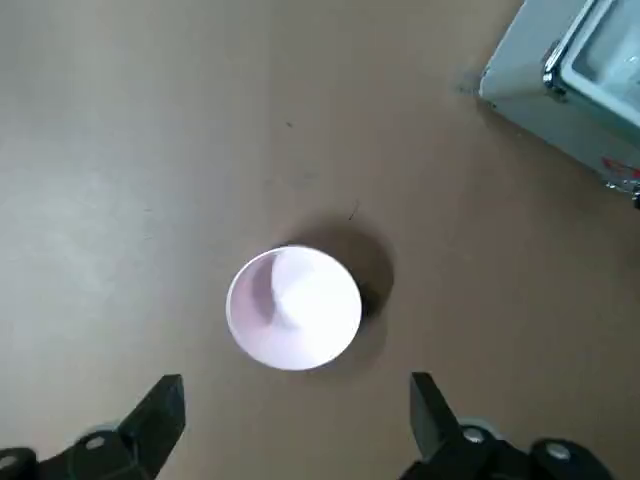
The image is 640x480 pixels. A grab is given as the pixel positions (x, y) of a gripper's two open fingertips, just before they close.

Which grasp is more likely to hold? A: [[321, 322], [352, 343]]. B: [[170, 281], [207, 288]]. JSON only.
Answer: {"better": "A", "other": "misses"}

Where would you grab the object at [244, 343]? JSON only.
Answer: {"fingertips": [[222, 288], [258, 294]]}

